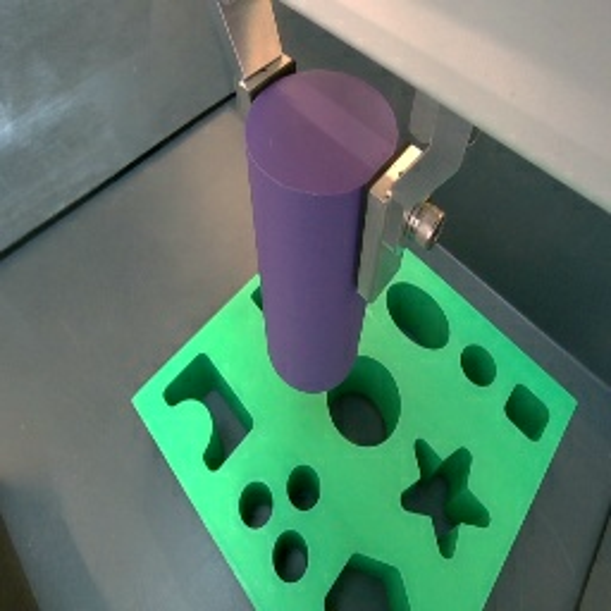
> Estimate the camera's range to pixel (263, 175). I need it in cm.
About 10.8 centimeters from the camera.
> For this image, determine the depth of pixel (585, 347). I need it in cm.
It's 32.3 centimeters away.
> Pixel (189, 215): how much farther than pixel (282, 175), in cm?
I'd say 29.4 centimeters.
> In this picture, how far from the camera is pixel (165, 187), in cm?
I'd estimate 41.8 centimeters.
